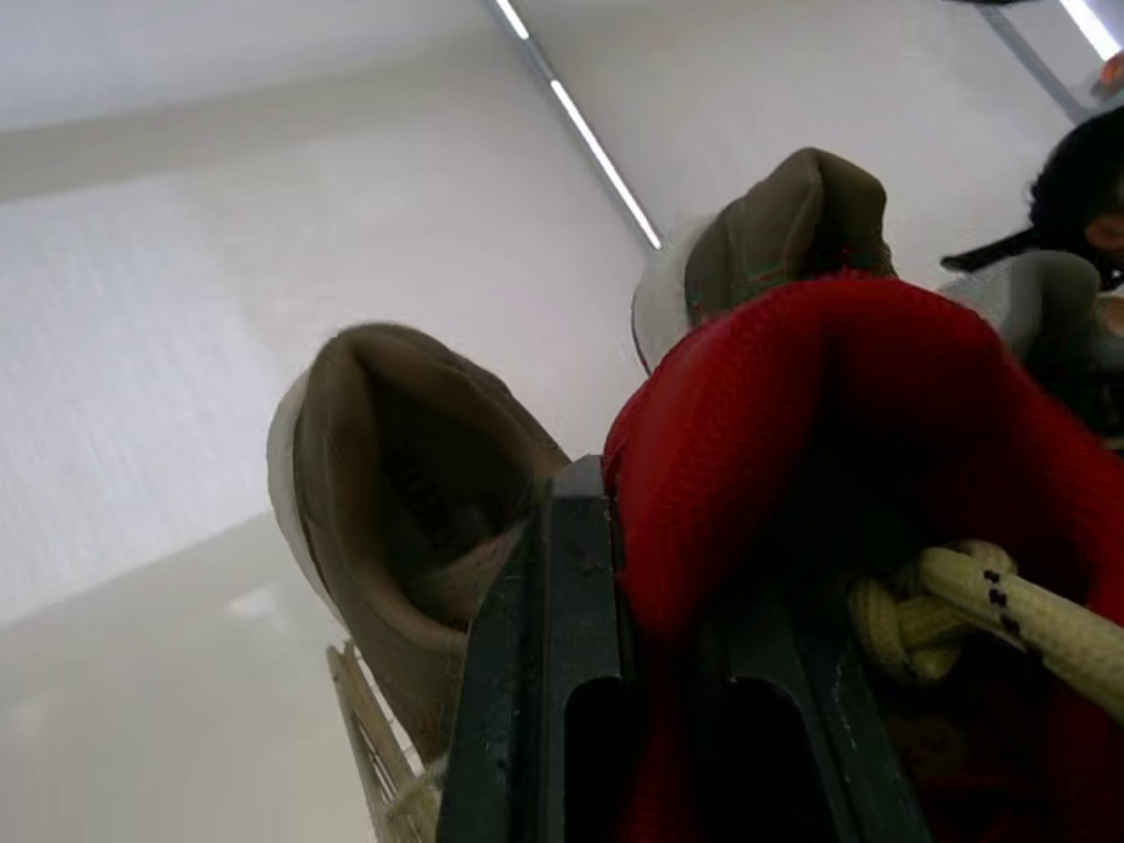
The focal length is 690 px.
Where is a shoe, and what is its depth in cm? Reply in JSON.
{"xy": [810, 220], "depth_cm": 22.7}
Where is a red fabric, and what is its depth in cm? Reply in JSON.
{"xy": [884, 360], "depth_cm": 6.8}
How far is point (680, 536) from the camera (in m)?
0.064
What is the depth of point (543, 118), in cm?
102.6
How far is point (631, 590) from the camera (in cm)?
6.6
